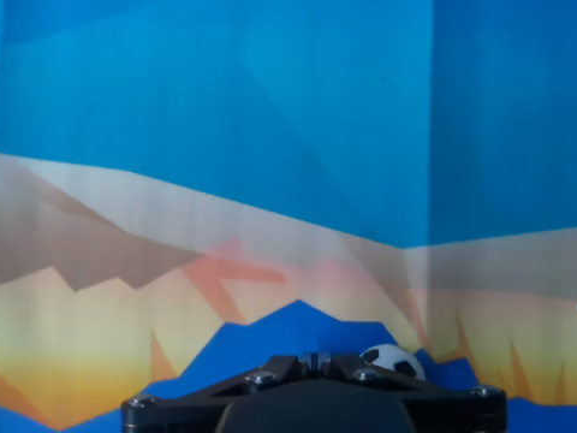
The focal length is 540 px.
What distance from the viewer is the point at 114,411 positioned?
0.280 meters

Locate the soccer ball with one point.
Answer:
(391, 360)

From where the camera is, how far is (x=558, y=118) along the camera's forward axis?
10.57 inches

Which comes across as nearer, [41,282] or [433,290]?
[433,290]

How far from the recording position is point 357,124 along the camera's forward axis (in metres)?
0.279

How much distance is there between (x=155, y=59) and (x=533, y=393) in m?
0.256

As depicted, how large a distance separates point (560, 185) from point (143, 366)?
0.229m

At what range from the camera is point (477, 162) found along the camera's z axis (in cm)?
27.1

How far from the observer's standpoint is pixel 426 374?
0.874 ft

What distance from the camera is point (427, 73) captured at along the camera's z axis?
10.88 inches

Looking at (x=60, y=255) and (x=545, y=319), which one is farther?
(x=60, y=255)

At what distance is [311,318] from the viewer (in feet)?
0.901

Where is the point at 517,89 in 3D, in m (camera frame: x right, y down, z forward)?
(0.117, -0.065, 0.271)

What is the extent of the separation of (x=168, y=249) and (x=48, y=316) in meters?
0.069

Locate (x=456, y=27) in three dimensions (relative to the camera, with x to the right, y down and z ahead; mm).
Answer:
(87, -98, 276)

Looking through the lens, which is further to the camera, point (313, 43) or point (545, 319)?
point (313, 43)

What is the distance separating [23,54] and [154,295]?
0.145m

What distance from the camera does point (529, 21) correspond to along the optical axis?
27.3 centimetres
